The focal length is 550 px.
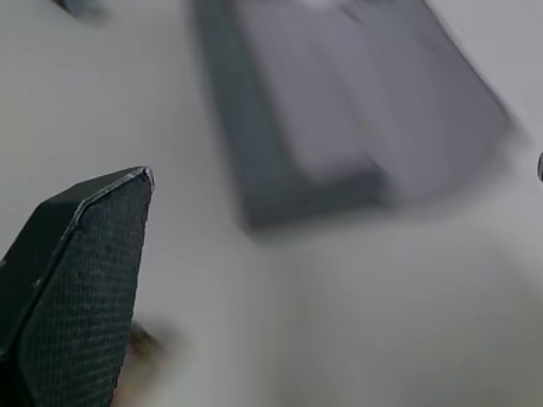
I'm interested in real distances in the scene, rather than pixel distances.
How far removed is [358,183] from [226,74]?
75 millimetres

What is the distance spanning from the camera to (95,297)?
7.7 centimetres

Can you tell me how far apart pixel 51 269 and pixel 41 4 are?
0.253m

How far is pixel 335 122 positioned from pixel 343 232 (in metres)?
0.061

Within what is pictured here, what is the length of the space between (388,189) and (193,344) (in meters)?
0.102

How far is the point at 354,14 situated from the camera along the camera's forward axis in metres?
0.306

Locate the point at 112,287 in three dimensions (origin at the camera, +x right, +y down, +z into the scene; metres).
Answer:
(-0.023, 0.012, 0.083)

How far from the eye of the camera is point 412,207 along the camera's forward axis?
0.740 feet

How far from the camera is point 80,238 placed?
0.234 ft

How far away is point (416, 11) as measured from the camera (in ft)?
0.907

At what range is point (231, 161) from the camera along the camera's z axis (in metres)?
0.223

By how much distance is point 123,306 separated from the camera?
0.289 ft

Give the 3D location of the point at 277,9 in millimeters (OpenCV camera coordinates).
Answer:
(4, -109, 301)

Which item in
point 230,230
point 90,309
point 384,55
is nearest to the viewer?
point 90,309

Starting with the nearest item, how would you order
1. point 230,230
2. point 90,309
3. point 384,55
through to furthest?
point 90,309
point 230,230
point 384,55

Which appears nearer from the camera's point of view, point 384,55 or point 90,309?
point 90,309

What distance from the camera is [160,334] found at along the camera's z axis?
18.2 cm

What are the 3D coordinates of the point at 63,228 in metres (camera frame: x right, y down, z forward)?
(-0.026, 0.003, 0.070)

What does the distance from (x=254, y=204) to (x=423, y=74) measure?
0.430ft

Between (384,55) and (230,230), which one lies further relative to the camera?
(384,55)

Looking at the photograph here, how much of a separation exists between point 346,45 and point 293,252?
0.134 m

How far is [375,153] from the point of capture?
24.4 centimetres
